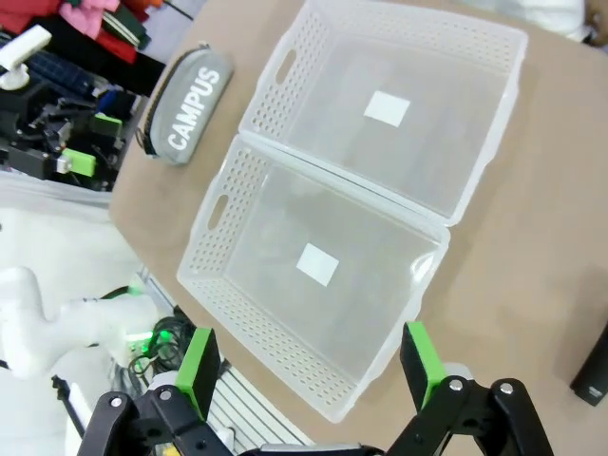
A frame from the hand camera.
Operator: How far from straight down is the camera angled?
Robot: 33 deg
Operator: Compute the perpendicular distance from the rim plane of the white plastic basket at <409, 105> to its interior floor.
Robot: 3 inches
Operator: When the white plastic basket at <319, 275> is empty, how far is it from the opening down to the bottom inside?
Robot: 3 inches
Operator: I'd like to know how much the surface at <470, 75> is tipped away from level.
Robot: 1 deg
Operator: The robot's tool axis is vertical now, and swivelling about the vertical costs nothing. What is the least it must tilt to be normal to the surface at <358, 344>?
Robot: 1 deg
